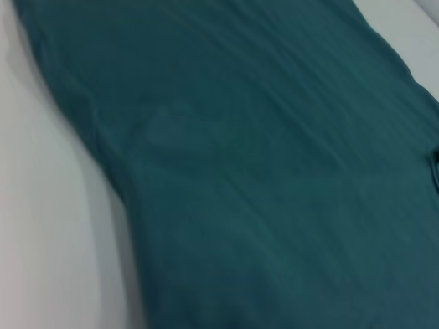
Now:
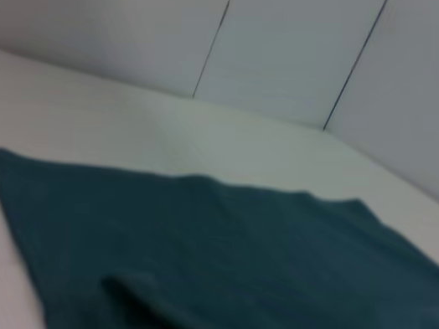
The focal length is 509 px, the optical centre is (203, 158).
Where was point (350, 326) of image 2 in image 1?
[332, 98]
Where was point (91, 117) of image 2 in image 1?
out of view
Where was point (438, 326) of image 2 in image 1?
[404, 115]
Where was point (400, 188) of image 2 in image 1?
[404, 1]
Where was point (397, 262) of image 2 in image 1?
[384, 61]
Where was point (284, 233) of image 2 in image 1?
[290, 13]
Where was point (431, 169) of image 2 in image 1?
out of view
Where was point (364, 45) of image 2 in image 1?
out of view
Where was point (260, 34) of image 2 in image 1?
out of view
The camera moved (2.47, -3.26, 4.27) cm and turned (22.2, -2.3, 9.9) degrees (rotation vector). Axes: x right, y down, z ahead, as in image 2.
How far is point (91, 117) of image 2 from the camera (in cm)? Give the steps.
Match in image 1: out of view, so can't triangulate
Depth ~ 70.0 cm
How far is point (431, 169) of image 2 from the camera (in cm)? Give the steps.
Match in image 1: out of view, so can't triangulate
Depth ~ 102.3 cm
